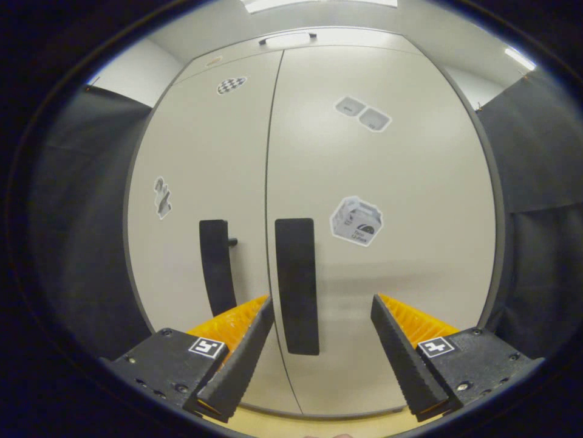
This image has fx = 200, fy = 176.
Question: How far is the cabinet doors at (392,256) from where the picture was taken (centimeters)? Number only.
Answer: 15.3

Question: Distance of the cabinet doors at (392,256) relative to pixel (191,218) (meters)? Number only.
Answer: 0.213

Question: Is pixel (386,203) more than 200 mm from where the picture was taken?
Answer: No.

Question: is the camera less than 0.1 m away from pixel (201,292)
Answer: No.

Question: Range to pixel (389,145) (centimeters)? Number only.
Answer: 15.7

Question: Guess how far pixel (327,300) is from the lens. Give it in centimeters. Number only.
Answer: 16.5

